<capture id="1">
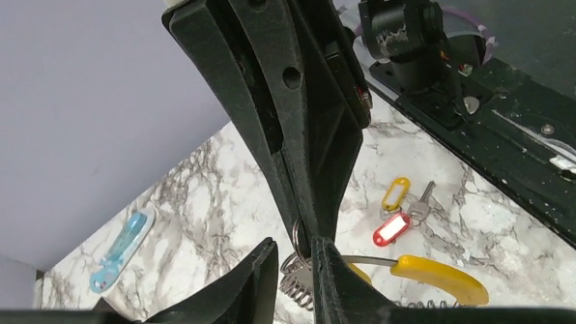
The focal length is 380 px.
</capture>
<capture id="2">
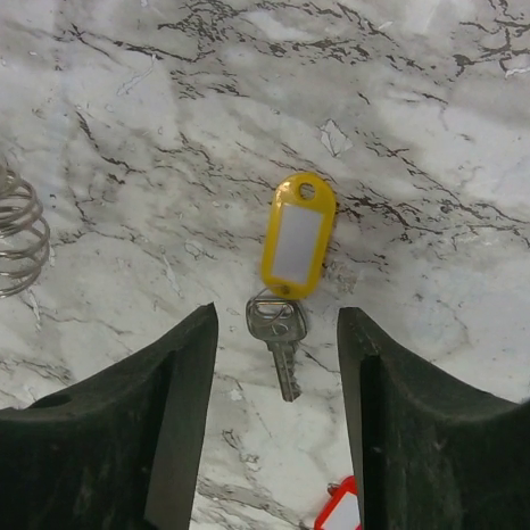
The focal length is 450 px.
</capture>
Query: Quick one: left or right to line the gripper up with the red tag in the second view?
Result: right
